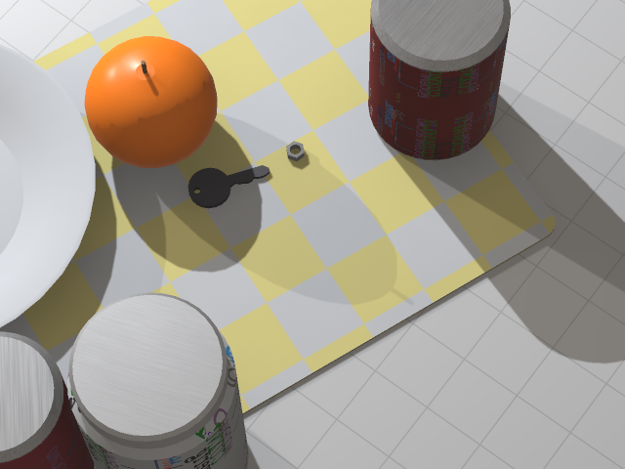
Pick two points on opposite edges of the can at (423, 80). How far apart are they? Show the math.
Physical size: about 7.2 cm
Endpoints: (369, 80), (500, 80)
Apparent size = 500 - 369 = 131 px
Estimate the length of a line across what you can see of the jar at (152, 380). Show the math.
Physical size: about 7.9 cm
Endpoints: (67, 380), (236, 380)
Apparent size = 236 - 67 = 169 px
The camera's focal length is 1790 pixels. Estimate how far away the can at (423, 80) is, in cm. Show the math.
Distance from the camera = focal length * physical size / apparent size = 1790 * 7.2 / 131 = 98.4 cm
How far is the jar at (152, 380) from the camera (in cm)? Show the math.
Distance from the camera = focal length * physical size / apparent size = 1790 * 7.9 / 169 = 83.7 cm
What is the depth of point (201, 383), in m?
0.817
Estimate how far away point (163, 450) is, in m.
0.821
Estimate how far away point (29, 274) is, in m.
0.984
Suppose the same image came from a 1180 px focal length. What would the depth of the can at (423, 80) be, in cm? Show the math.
Distance from the camera = focal length * physical size / apparent size = 1180 * 7.2 / 131 = 64.9 cm
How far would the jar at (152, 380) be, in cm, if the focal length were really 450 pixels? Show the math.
Distance from the camera = focal length * physical size / apparent size = 450 * 7.9 / 169 = 21.0 cm
